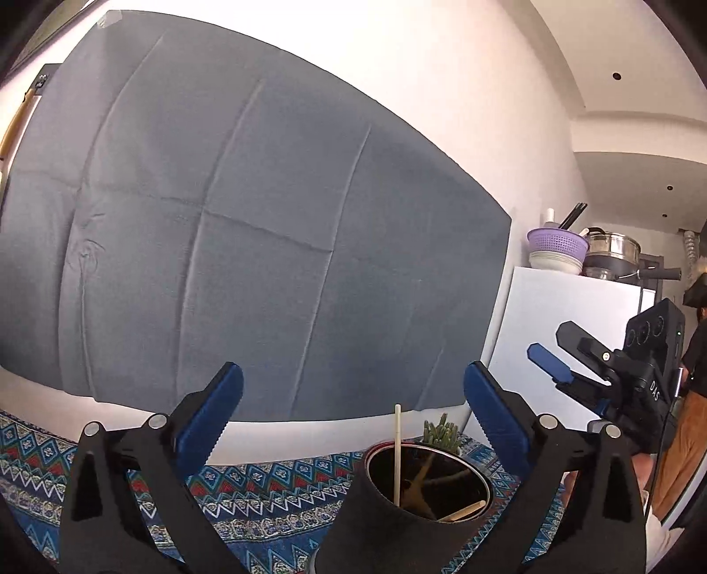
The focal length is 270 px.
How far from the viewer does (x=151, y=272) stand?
28.3 cm

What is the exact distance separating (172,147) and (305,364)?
387 mm

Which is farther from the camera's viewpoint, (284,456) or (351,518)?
(284,456)

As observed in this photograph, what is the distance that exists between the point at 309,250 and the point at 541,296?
723 millimetres

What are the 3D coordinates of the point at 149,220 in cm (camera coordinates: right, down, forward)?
(-26.1, -8.7, 27.1)

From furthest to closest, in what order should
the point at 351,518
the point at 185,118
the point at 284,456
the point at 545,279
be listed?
the point at 545,279, the point at 284,456, the point at 185,118, the point at 351,518

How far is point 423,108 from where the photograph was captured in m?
0.491

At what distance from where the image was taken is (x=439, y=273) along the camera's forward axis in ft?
1.909

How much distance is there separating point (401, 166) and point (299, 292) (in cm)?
30.3

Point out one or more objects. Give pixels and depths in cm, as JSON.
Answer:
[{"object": "dark cylindrical holder", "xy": [396, 512], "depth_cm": 11.5}, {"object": "black cup", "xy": [420, 499], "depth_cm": 18.7}]

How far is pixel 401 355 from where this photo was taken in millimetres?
553

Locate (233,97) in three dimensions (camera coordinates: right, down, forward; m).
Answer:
(-0.173, -0.275, 0.296)

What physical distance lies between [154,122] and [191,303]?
10.28 inches

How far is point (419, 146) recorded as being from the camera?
19.51 inches

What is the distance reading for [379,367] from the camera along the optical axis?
20.66 inches

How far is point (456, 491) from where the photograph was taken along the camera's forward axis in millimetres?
171

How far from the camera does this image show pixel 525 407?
0.234 ft
